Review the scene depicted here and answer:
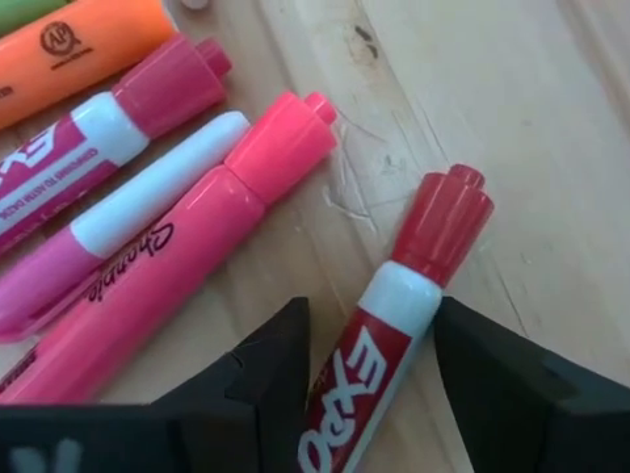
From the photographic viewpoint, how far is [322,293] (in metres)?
0.112

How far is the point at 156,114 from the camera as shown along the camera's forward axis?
105 mm

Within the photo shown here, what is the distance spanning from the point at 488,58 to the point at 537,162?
31 mm

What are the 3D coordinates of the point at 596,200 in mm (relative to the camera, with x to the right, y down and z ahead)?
(74, -10, 109)

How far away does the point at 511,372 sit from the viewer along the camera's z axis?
0.066m

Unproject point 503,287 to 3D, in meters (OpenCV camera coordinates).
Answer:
(0.049, 0.013, 0.109)

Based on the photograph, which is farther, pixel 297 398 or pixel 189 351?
pixel 189 351

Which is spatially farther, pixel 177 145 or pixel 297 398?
pixel 177 145

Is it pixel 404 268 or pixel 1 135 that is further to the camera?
pixel 1 135

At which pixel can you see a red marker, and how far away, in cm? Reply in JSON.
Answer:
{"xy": [398, 315], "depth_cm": 9.7}

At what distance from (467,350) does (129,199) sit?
8.5cm

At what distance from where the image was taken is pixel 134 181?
0.348 ft

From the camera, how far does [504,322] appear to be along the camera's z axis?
0.356 feet

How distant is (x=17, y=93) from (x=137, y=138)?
0.033 metres

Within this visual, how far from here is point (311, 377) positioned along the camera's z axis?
0.111m

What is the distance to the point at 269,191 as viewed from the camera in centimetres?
10.2

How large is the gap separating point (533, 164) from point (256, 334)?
8.4 centimetres

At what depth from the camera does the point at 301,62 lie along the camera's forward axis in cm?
11.6
